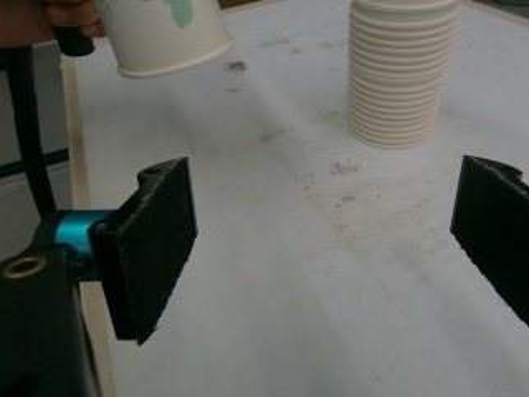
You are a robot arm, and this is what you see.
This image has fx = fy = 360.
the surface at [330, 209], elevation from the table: 0 cm
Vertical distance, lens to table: 18 cm
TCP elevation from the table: 9 cm
